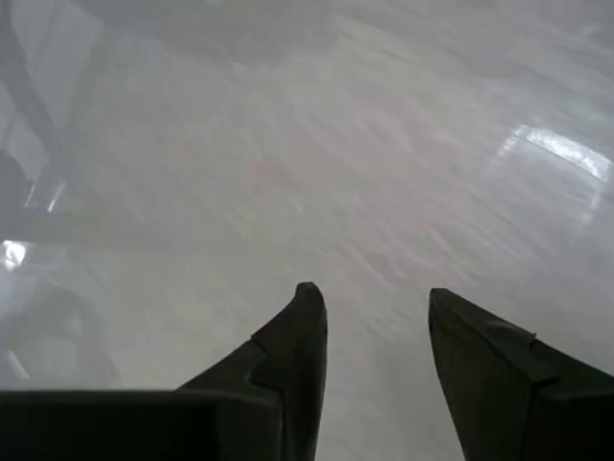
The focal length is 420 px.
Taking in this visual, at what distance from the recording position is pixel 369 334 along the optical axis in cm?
17.6

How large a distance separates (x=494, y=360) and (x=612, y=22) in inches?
5.74

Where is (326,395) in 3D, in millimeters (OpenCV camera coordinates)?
(9, 73, 183)

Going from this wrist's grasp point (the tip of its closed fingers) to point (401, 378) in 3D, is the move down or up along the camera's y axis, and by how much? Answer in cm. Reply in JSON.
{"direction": "down", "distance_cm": 4.3}

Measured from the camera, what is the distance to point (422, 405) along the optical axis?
161mm

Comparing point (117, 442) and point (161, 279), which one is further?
point (161, 279)

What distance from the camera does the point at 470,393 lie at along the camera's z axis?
0.251ft

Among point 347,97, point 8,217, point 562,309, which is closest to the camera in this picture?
point 562,309

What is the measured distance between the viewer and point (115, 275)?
0.265 m

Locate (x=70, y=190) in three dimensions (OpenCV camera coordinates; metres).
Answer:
(-0.163, -0.028, 0.298)

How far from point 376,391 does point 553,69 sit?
14.6 centimetres

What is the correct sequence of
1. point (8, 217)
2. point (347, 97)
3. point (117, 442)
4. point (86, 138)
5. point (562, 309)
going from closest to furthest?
point (117, 442) < point (562, 309) < point (347, 97) < point (86, 138) < point (8, 217)

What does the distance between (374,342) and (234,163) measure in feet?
0.389

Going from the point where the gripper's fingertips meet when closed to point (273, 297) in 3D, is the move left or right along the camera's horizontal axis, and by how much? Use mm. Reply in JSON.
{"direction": "left", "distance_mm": 35}

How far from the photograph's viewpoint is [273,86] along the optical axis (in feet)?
0.710

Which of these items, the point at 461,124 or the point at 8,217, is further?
the point at 8,217

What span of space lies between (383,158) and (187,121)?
127mm

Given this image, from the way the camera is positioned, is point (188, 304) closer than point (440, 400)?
No

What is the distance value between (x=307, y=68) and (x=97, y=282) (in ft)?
0.617

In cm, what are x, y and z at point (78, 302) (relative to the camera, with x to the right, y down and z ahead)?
(-14.9, 4.8, 28.2)

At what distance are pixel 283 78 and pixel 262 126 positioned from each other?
0.087 ft

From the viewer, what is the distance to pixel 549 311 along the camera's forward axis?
0.463 feet

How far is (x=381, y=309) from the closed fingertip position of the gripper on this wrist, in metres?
0.069

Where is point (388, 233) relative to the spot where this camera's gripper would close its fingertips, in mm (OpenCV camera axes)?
(16, -17, 68)

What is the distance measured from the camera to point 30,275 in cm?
31.4

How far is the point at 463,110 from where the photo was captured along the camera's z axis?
16.5cm

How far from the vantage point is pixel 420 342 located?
16.4 cm
